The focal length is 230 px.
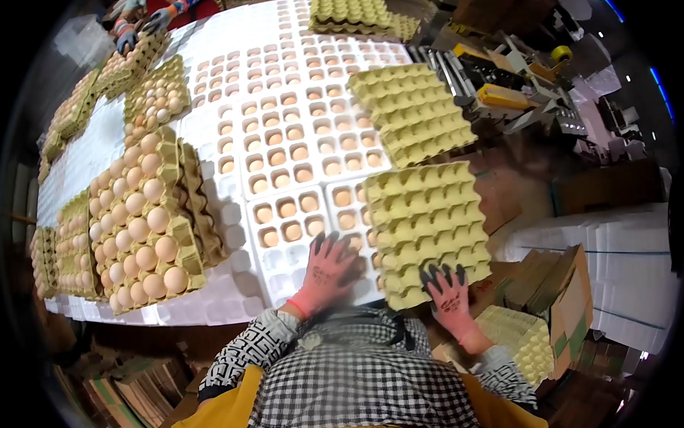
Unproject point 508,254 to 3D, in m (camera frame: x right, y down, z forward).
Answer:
(1.340, 0.316, 1.425)

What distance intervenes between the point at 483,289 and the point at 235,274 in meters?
1.000

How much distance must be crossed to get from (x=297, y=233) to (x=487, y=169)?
183.0 cm

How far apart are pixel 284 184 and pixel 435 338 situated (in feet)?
2.572

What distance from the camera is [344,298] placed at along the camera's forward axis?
464mm

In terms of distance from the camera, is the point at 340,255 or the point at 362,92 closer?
the point at 340,255

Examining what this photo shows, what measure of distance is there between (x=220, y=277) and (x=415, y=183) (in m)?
0.504

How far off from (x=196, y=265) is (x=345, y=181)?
366 millimetres

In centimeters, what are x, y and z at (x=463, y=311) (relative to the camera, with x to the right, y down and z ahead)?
(25.7, 20.2, 39.0)

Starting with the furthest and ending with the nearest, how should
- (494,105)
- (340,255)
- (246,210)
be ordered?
(494,105)
(246,210)
(340,255)

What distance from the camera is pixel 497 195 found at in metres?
1.572

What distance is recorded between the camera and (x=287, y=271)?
0.487 metres

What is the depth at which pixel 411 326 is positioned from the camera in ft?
1.636

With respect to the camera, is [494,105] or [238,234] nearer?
[238,234]

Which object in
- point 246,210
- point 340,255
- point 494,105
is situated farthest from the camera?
point 494,105

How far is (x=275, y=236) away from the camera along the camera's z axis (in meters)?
0.502

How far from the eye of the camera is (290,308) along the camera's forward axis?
400 millimetres

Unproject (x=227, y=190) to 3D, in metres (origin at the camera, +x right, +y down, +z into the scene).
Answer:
(-0.306, -0.065, 0.543)

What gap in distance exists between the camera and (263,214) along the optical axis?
513 mm

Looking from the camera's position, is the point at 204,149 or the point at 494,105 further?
the point at 494,105

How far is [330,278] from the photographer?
0.423 meters

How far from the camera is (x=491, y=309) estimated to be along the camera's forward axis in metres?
0.698

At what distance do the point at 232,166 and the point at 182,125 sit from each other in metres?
0.230
